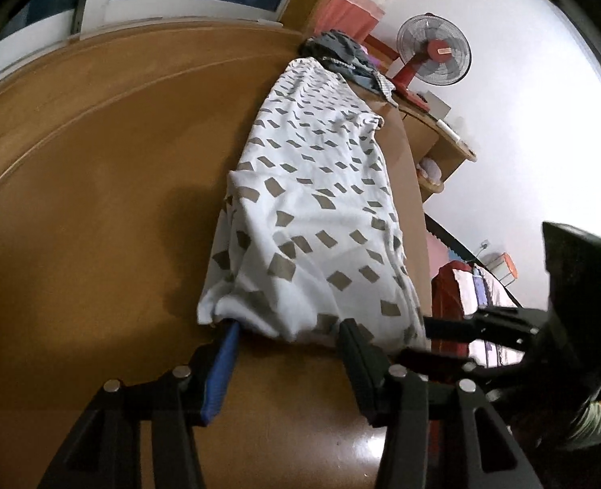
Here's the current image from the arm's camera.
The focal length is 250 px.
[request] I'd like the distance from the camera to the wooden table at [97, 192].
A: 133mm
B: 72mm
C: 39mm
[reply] A
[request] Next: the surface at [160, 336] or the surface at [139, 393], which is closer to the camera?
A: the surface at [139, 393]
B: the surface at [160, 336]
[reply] A
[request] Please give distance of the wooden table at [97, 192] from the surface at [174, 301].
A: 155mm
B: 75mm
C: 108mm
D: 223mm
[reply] C
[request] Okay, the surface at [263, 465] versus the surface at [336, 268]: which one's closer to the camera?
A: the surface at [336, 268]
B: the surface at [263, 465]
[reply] B
